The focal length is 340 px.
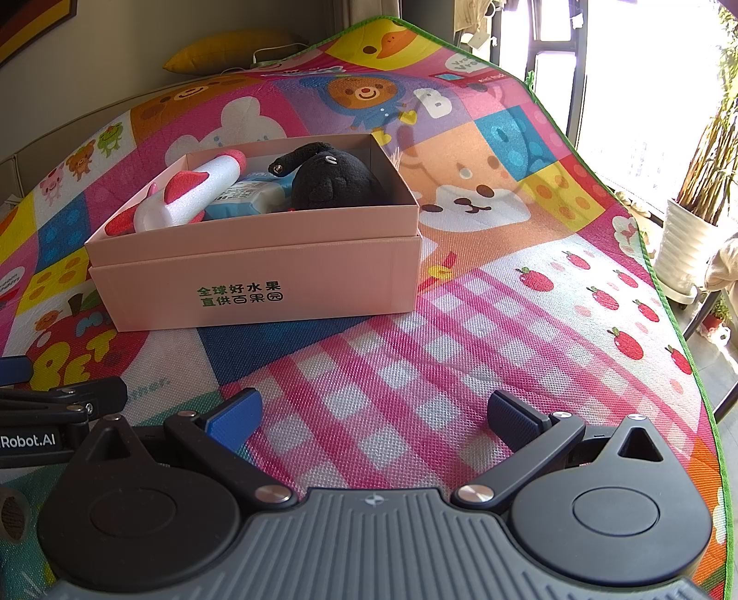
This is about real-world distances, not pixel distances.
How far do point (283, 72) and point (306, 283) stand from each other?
508 mm

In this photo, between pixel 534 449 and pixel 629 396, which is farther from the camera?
pixel 629 396

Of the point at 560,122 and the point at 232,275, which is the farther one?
the point at 560,122

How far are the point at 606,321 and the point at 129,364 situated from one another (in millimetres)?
319

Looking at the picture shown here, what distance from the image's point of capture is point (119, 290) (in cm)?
16.3

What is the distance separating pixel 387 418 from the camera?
0.148 meters

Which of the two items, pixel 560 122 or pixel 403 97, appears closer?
pixel 403 97

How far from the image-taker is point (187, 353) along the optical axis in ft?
0.578

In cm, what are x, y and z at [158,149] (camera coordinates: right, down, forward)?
(-26.0, -19.7, 32.4)

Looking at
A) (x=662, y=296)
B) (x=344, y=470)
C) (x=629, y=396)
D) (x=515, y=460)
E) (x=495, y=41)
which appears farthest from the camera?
(x=495, y=41)

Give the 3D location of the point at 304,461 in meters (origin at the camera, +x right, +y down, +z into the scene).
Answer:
(-0.028, 0.062, 0.131)

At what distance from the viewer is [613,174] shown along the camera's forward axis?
5.859 ft

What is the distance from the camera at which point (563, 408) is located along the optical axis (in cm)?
14.9

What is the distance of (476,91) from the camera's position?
0.383m

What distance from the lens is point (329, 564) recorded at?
0.037 metres

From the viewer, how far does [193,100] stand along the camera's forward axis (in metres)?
0.341

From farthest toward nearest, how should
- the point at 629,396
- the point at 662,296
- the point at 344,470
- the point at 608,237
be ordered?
1. the point at 608,237
2. the point at 662,296
3. the point at 629,396
4. the point at 344,470

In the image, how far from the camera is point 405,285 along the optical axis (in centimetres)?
19.0

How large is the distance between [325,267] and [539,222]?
275mm

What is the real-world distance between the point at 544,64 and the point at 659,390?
9.956 ft

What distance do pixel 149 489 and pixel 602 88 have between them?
2.755 m

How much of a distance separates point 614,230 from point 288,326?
389 millimetres

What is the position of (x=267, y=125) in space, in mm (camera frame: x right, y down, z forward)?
(-120, -211, 338)
